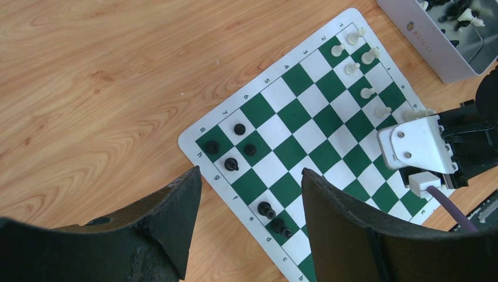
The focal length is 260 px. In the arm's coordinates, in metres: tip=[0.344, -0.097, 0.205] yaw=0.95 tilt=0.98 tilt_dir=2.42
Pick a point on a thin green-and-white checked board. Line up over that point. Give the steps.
Thin green-and-white checked board: at (308, 118)
Where the gripper would land: (228, 168)
Offset right in the picture: about 0.113 m
Offset up in the picture: about 0.071 m
Picture right, in the arm's axes = (cos(yaw), sin(yaw)) = (cos(0.95), sin(0.95)) = (0.582, 0.813)
Picture up, in the arm's axes = (-sin(yaw), cos(yaw)) = (-0.813, 0.582)
Move = offset right * picture right + offset up * picture up = 0.113 * (0.582, 0.813) + 0.071 * (-0.813, 0.582) = (0.008, 0.133) m
New position = tip + move = (0.344, -0.097) + (0.008, 0.133) = (0.352, 0.036) m
Distance to move = sqrt(0.008^2 + 0.133^2) = 0.133 m
Already lined up (within 0.02 m)? 0.133 >= 0.02, so no
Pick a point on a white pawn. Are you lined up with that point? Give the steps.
White pawn: at (336, 51)
Where the gripper would land: (228, 168)
Offset right in the picture: about 0.155 m
Offset up in the picture: about 0.172 m
Picture right, in the arm's axes = (cos(yaw), sin(yaw)) = (cos(0.95), sin(0.95)) = (0.582, 0.813)
Picture up, in the arm's axes = (-sin(yaw), cos(yaw)) = (-0.813, 0.582)
Move = offset right * picture right + offset up * picture up = 0.155 * (0.582, 0.813) + 0.172 * (-0.813, 0.582) = (-0.050, 0.226) m
New position = tip + move = (0.344, -0.097) + (-0.050, 0.226) = (0.294, 0.129) m
Distance to move = sqrt((-0.050)^2 + 0.226^2) = 0.231 m
Lined up (within 0.02 m)? 0.231 >= 0.02, so no
